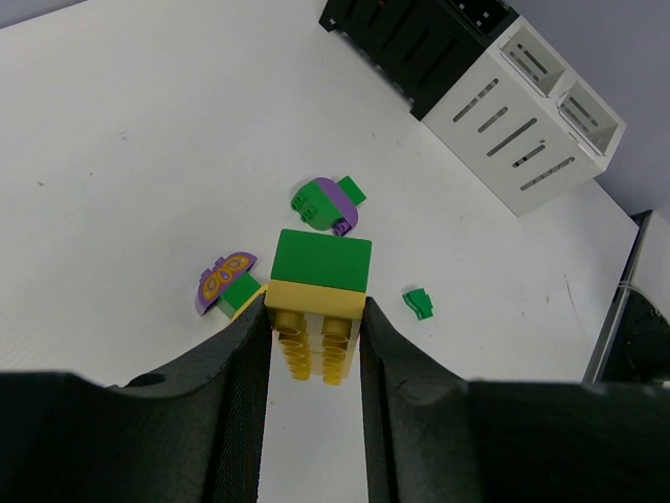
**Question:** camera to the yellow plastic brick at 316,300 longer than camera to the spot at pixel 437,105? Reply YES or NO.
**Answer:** NO

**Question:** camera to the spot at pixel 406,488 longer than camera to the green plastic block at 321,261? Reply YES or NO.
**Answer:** NO

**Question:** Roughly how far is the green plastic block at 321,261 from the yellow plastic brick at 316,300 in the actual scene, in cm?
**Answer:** 1.4 centimeters

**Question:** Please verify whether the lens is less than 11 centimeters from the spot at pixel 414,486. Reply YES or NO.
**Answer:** YES

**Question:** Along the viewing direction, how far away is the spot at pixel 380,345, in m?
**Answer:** 0.096 meters

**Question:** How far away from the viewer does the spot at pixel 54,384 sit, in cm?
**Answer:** 3.7 centimeters

